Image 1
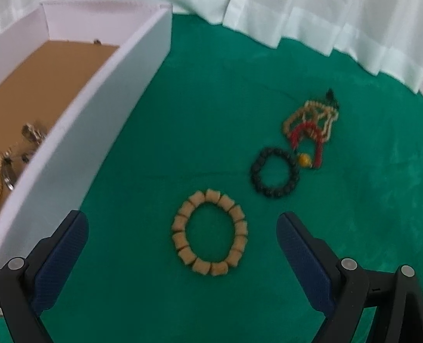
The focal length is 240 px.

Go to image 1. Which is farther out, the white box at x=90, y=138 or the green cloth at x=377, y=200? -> green cloth
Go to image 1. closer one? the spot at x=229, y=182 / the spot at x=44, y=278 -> spot at x=44, y=278
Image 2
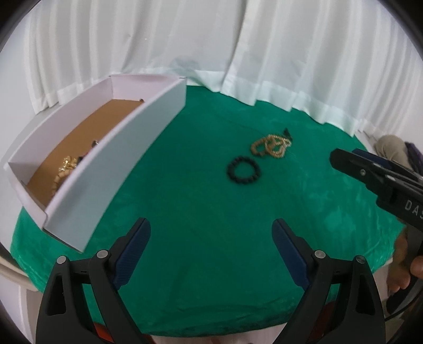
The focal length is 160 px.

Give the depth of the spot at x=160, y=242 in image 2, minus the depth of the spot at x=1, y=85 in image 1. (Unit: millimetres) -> -87
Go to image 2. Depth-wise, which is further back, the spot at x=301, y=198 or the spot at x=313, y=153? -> spot at x=313, y=153
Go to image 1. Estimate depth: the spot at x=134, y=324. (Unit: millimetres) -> 190
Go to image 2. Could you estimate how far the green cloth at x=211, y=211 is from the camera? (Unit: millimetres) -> 267
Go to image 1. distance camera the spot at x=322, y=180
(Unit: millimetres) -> 317
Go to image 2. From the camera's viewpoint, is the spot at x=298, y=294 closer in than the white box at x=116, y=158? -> yes
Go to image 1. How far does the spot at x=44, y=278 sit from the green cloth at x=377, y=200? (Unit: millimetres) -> 408
